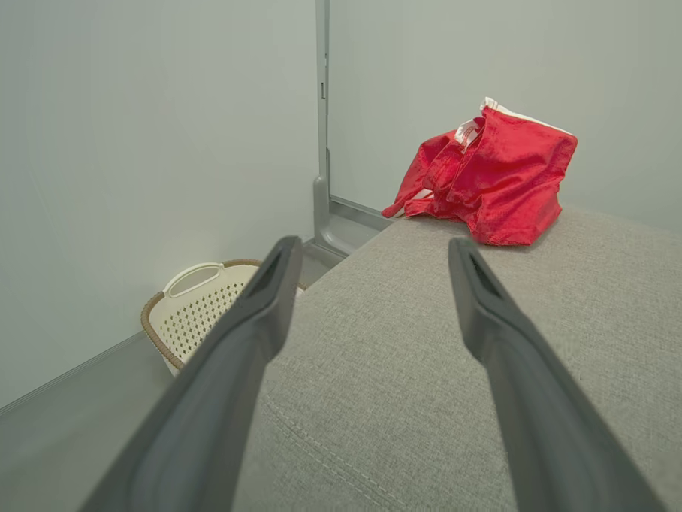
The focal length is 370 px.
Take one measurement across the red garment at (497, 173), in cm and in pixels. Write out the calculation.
Physical size ≈ 18.7 cm
Edges: (417, 152), (558, 190)
Size in the image = √((558 - 417)² + (190 - 152)²) = 146 px
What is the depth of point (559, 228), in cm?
45.3
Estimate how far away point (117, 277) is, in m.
0.589
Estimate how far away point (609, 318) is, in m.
0.310
